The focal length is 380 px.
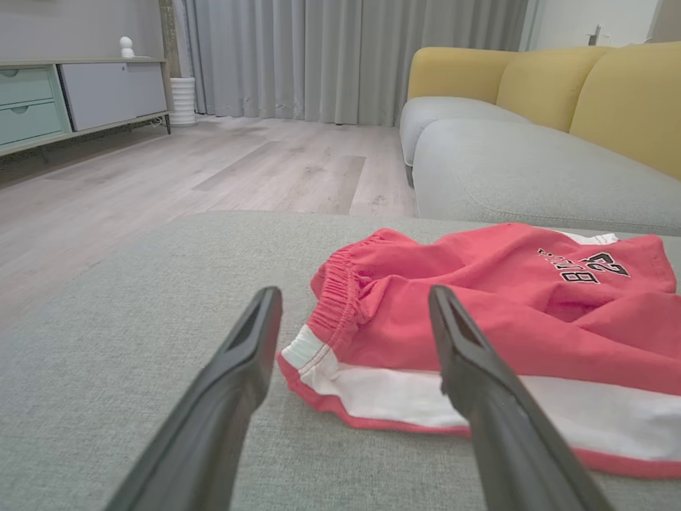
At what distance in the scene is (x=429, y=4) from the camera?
330.3cm

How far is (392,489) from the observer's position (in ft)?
0.557

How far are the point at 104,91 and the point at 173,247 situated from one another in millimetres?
2322

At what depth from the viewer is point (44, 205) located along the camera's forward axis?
149.8 cm

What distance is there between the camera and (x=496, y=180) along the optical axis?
2.401ft

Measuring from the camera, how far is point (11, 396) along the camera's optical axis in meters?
0.219

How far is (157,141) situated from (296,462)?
2.878 metres

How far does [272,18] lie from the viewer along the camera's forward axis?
343.9 centimetres

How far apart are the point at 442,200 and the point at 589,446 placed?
30.19 inches

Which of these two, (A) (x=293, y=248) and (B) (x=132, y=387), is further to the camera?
(A) (x=293, y=248)

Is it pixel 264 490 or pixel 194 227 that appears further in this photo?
pixel 194 227

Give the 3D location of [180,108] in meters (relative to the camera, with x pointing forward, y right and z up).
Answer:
(3.127, -1.304, 1.199)

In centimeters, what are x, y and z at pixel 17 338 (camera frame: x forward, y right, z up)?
(27.5, -23.9, -6.1)

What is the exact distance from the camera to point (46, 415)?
20.5 centimetres

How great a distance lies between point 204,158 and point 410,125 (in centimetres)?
120.9

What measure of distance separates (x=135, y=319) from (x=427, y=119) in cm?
172.3

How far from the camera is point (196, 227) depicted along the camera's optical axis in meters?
0.448

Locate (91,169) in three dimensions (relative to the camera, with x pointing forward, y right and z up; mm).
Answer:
(1972, -1290, 446)

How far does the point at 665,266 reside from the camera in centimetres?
28.7

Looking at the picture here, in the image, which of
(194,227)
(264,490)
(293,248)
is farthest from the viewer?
(194,227)

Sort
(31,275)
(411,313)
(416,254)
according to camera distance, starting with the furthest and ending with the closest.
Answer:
(31,275) → (416,254) → (411,313)

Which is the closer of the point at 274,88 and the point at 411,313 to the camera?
the point at 411,313

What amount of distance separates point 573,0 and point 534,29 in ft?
2.195
